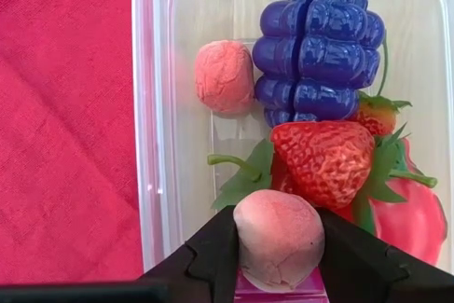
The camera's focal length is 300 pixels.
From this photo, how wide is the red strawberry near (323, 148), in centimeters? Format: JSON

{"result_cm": 2.7}

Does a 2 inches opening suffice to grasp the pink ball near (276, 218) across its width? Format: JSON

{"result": true}

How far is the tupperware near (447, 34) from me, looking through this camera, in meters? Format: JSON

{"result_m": 0.155}

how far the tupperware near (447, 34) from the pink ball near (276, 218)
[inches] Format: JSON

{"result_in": 5.7}

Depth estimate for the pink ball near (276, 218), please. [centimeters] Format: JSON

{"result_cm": 8.5}

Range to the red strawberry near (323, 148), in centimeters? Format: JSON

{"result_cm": 9.6}

